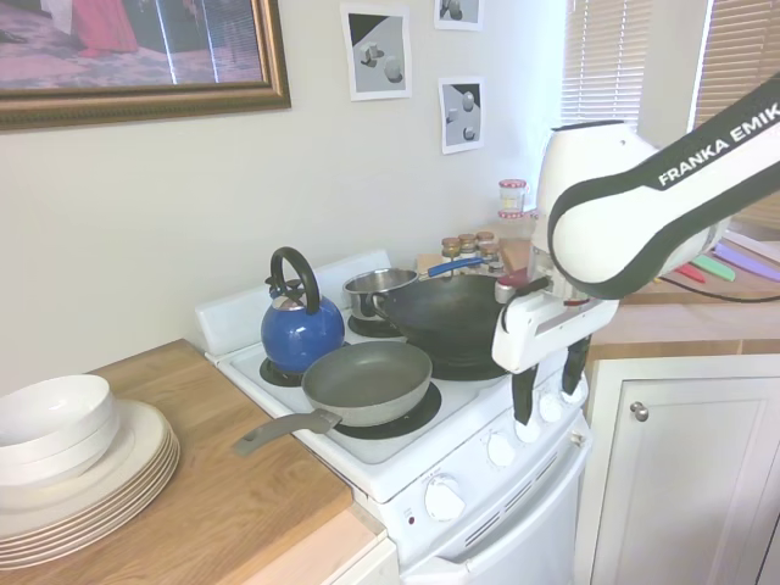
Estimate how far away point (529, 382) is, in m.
0.559
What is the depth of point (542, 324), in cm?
52.7
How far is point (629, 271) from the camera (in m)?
0.364
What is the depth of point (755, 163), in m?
0.299
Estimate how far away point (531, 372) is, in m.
0.555
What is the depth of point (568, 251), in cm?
39.1
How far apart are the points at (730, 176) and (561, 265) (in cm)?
13.4
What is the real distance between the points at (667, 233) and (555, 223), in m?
0.087
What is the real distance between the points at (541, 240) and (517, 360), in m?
0.131
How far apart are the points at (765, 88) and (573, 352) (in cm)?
38.5
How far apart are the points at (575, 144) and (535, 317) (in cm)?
17.7
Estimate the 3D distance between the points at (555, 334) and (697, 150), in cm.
26.7
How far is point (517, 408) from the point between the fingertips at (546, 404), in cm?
5.1
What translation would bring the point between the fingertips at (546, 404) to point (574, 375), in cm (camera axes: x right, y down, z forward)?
3.7, -3.6, 0.1
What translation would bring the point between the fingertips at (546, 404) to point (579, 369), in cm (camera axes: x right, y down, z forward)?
4.2, -4.5, -0.2
